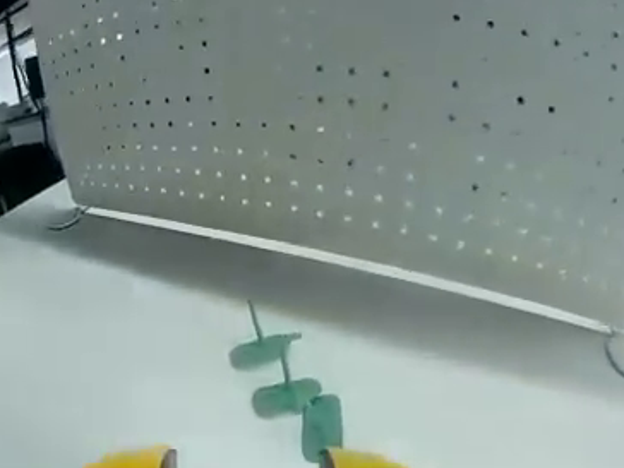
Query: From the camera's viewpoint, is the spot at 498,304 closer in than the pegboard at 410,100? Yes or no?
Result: no
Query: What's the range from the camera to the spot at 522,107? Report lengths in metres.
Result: 0.226 m
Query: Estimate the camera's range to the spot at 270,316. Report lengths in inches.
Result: 11.2 in
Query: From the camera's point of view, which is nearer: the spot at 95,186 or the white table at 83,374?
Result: the white table at 83,374
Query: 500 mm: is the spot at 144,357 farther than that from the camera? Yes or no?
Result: no
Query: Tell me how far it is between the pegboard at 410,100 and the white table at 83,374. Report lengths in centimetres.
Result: 32.2 cm
